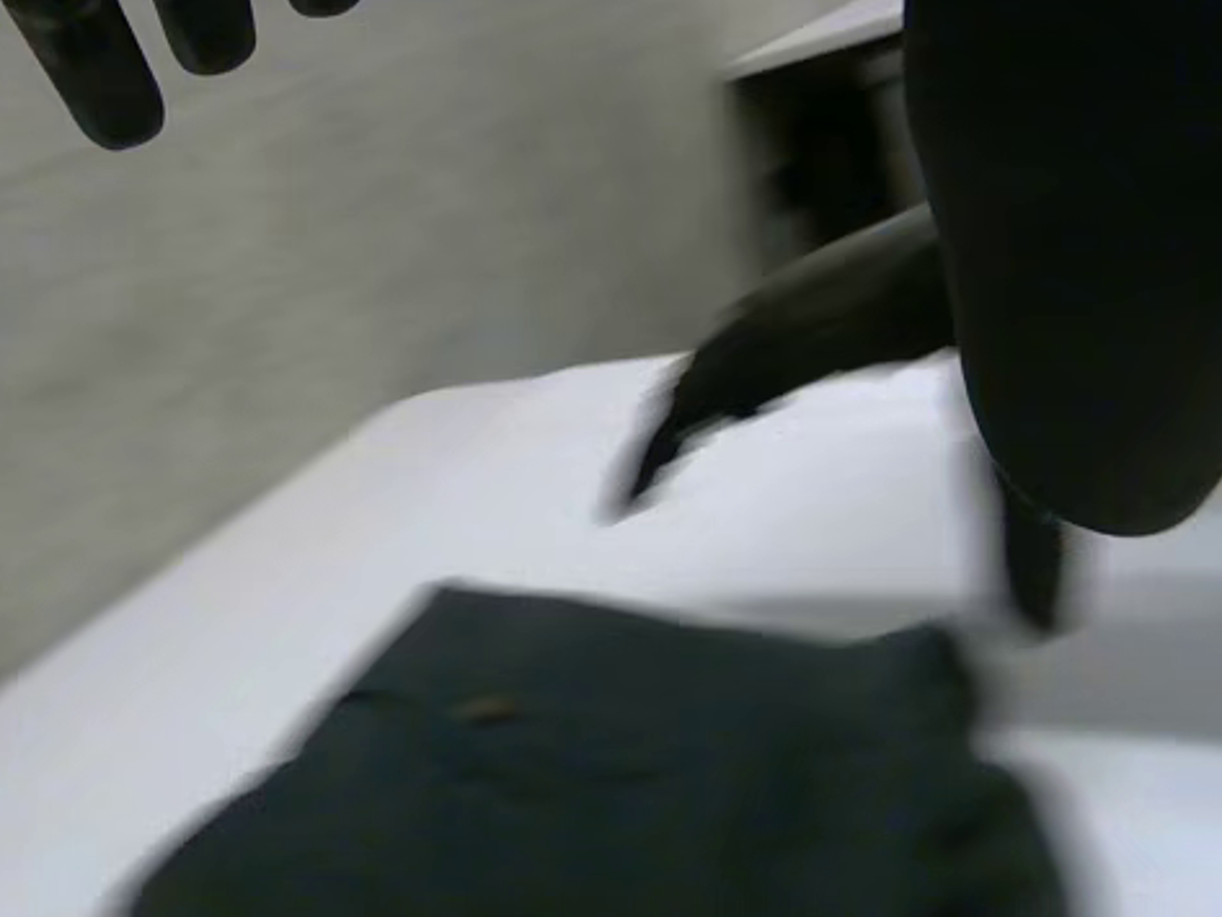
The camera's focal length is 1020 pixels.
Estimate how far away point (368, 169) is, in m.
0.983
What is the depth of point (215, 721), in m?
0.512
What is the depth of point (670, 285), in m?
1.466
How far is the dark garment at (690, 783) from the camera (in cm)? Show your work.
Physical size ~ 28.4 cm
Edge pixels: (262, 783), (1016, 783)
Apparent size = 1016 - 262 = 754 px
Depth = focal length * physical size / apparent size = 1020 * 28.4 / 754 = 38.4 cm
